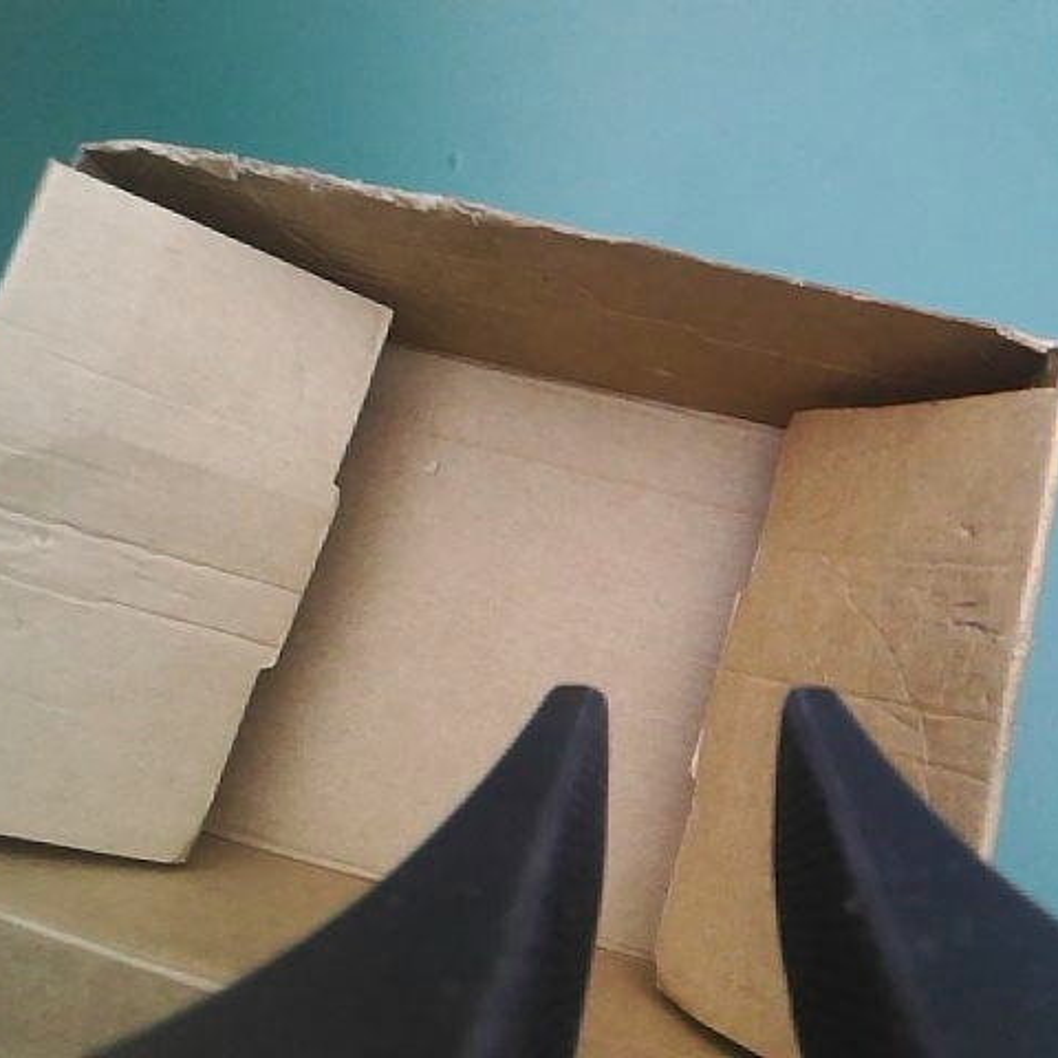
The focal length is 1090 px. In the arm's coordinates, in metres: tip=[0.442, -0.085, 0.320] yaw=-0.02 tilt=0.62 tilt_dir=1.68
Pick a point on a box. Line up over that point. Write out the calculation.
Box: at (668, 479)
Where the gripper would land: (743, 763)
Offset right in the image: about -0.028 m
Offset up in the image: about 0.095 m
Image right, in the arm's axes = (cos(yaw), sin(yaw)) = (cos(-0.02), sin(-0.02)) = (1.000, -0.020)
Image up, in the arm's axes = (-sin(yaw), cos(yaw)) = (0.020, 1.000)
Move = offset right * image right + offset up * image up = -0.028 * (1.000, -0.020) + 0.095 * (0.020, 1.000) = (-0.026, 0.096) m
New position = tip + move = (0.442, -0.085) + (-0.026, 0.096) = (0.416, 0.011) m
Length of the move = sqrt((-0.026)^2 + 0.096^2) = 0.099 m
Lined up to begin with (within 0.02 m)? 0.099 >= 0.02, so no
